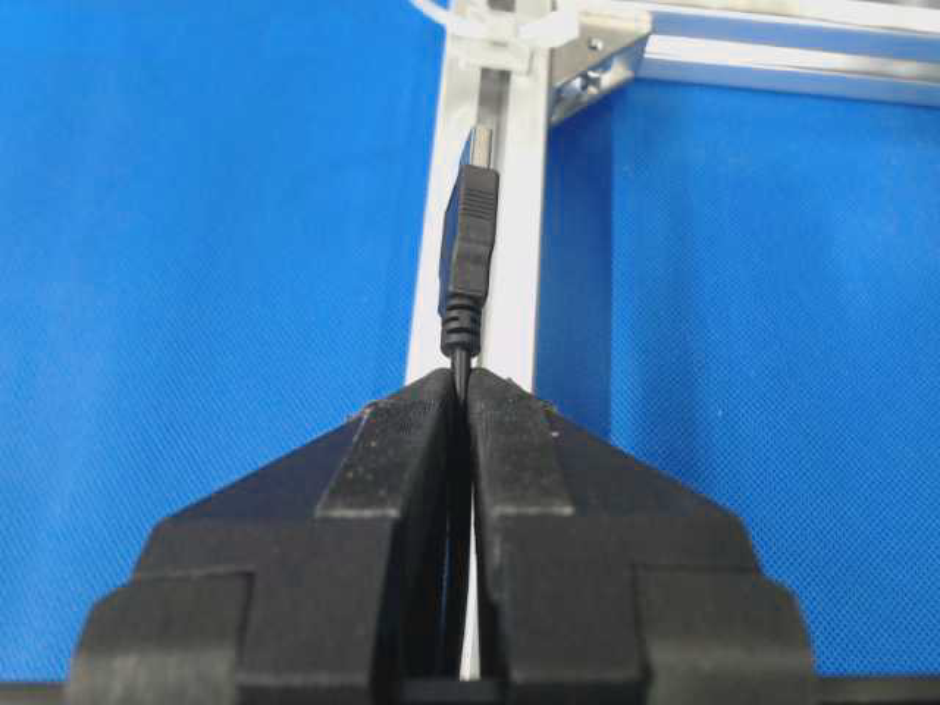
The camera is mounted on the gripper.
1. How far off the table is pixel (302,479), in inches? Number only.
5.5
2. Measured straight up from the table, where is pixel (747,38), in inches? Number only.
0.9
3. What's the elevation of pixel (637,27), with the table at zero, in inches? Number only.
1.0
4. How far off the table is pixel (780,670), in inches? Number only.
6.3
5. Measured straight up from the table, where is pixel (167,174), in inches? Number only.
0.0
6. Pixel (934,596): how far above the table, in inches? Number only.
0.0
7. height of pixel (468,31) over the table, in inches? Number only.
1.3
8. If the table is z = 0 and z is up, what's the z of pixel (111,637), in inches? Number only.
6.2
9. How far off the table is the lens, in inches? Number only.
8.5
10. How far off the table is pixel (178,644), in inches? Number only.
6.2
